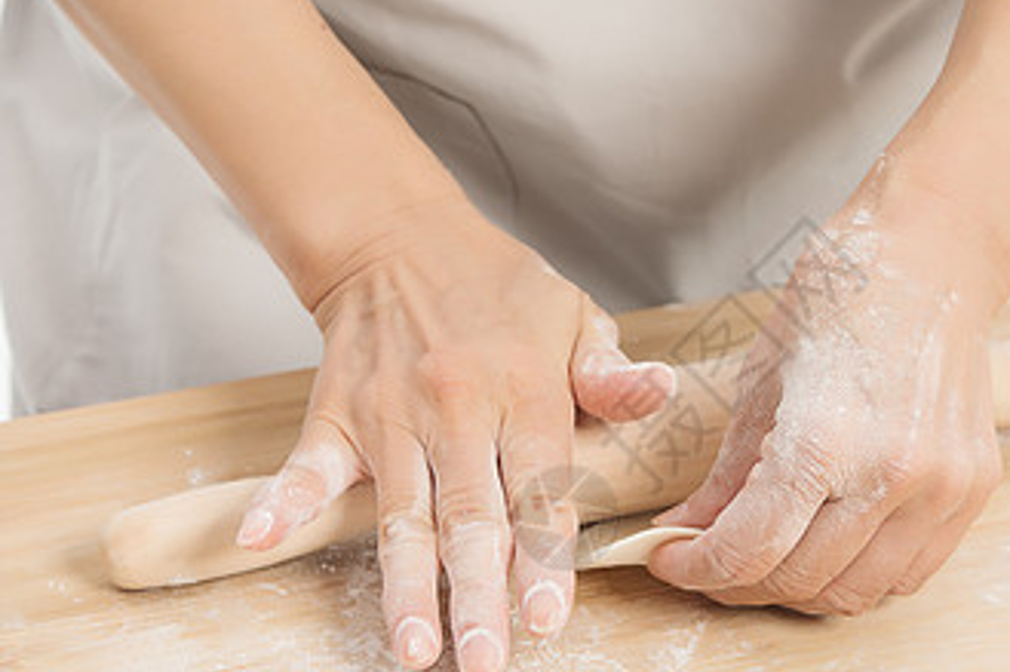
Q1. Checking: how far is the rolling pin seen at (x=612, y=458) from the dough seen at (x=624, y=541) (mm)? Number only.
A1. 49

Q2. Range to the rolling pin seen at (x=612, y=458) (mm)? Number only.
A2. 705

